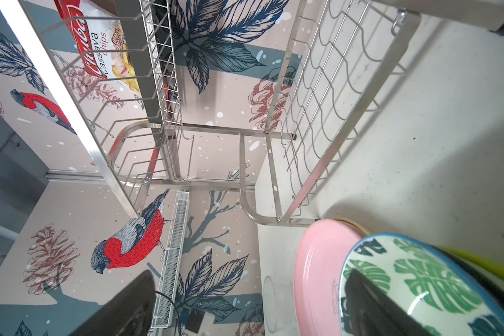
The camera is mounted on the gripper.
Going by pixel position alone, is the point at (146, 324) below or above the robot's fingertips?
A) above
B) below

B

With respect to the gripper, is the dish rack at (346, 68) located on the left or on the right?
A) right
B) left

A

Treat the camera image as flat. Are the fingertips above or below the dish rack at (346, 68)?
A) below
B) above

A

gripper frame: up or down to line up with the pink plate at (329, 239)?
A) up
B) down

B

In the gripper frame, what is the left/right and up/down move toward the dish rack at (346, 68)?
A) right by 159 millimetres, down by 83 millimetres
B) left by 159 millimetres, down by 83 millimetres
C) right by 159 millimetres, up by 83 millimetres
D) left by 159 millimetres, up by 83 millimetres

C

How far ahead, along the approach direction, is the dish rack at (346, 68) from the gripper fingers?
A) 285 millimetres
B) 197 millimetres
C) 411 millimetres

A

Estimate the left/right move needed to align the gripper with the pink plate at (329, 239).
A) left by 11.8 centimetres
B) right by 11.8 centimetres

B

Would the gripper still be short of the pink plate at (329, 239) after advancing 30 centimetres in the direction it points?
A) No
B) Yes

A

